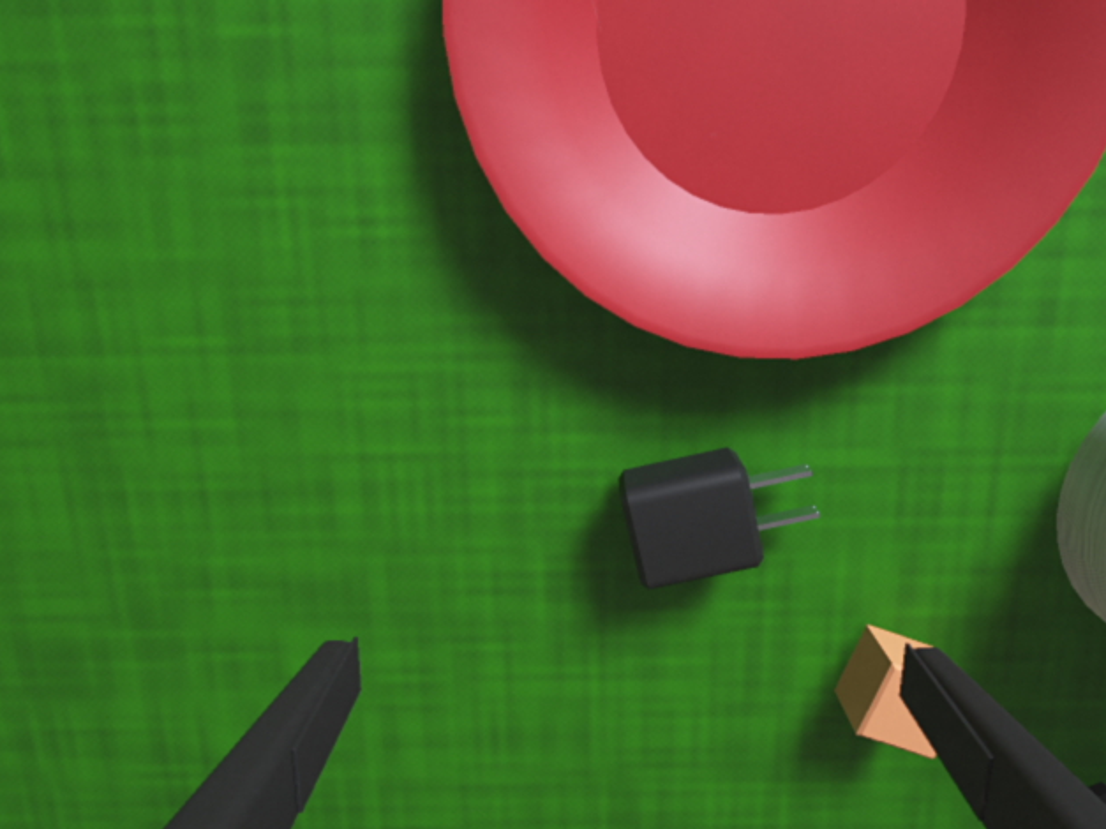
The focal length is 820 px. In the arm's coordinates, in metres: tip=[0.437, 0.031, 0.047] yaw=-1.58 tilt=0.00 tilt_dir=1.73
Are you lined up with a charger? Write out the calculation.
Charger: at (699, 515)
Where the gripper would land: (616, 500)
Offset right in the image ~ 0.022 m
Offset up in the image ~ 0.004 m
Image right, in the arm's axes = (cos(yaw), sin(yaw)) = (cos(-1.58), sin(-1.58)) = (-0.009, -1.000)
Image up, in the arm's axes = (-sin(yaw), cos(yaw)) = (1.000, -0.009)
Move = offset right * image right + offset up * image up = 0.022 * (-0.009, -1.000) + 0.004 * (1.000, -0.009) = (0.004, -0.022) m
Goal = tip + move = (0.437, 0.031) + (0.004, -0.022) = (0.441, 0.009) m
Distance to move = sqrt(0.004**2 + (-0.022)**2) = 0.022 m
Lined up (within 0.02 m)? 0.022 >= 0.02, so no
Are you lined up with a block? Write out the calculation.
Block: at (879, 692)
Where the gripper would land: (616, 500)
Offset right in the image ~ 0.076 m
Offset up in the image ~ -0.048 m
Image right, in the arm's axes = (cos(yaw), sin(yaw)) = (cos(-1.58), sin(-1.58)) = (-0.009, -1.000)
Image up, in the arm's axes = (-sin(yaw), cos(yaw)) = (1.000, -0.009)
Move = offset right * image right + offset up * image up = 0.076 * (-0.009, -1.000) + (-0.048) * (1.000, -0.009) = (-0.049, -0.076) m
Goal = tip + move = (0.437, 0.031) + (-0.049, -0.076) = (0.388, -0.045) m
Distance to move = sqrt((-0.049)**2 + (-0.076)**2) = 0.090 m
Lined up (within 0.02 m)? 0.090 >= 0.02, so no
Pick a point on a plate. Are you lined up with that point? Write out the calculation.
Plate: at (789, 150)
Where the gripper would land: (616, 500)
Offset right in the image ~ 0.044 m
Offset up in the image ~ 0.100 m
Image right, in the arm's axes = (cos(yaw), sin(yaw)) = (cos(-1.58), sin(-1.58)) = (-0.009, -1.000)
Image up, in the arm's axes = (-sin(yaw), cos(yaw)) = (1.000, -0.009)
Move = offset right * image right + offset up * image up = 0.044 * (-0.009, -1.000) + 0.100 * (1.000, -0.009) = (0.100, -0.045) m
Goal = tip + move = (0.437, 0.031) + (0.100, -0.045) = (0.537, -0.014) m
Distance to move = sqrt(0.100**2 + (-0.045)**2) = 0.110 m
Lined up (within 0.02 m)? 0.110 >= 0.02, so no
